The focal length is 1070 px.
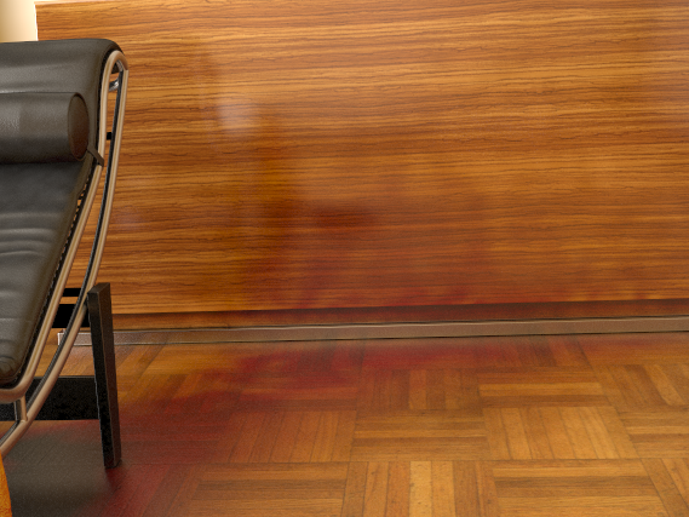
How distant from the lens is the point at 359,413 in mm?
2257

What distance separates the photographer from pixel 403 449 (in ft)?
6.77

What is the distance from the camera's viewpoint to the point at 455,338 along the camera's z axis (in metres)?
2.74

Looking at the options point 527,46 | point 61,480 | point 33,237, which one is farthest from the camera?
point 527,46

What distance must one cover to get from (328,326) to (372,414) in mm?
548

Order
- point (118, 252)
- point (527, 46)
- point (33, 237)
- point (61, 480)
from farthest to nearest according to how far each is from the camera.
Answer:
point (118, 252), point (527, 46), point (61, 480), point (33, 237)

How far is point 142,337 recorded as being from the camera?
2.80 m

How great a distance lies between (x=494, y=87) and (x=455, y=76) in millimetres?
98

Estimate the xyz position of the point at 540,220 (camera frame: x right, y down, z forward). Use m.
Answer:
(0.48, -0.09, 2.66)

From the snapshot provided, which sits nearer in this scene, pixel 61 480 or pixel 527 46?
pixel 61 480

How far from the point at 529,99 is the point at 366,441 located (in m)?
0.97

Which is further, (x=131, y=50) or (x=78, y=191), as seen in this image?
(x=131, y=50)

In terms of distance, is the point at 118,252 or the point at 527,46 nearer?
the point at 527,46

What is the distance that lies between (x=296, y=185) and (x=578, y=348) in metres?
0.79

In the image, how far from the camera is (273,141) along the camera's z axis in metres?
2.66

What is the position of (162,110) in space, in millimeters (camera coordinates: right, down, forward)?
(-458, -371, 2659)

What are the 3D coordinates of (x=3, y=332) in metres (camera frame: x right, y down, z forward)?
(-0.54, 0.12, 1.69)

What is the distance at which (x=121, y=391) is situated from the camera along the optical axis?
2.45 metres

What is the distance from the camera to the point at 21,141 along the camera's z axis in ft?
6.29

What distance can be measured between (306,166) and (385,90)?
0.90 feet

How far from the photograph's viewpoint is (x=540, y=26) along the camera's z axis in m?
2.55

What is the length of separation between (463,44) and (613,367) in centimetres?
83

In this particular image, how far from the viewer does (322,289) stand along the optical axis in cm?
273
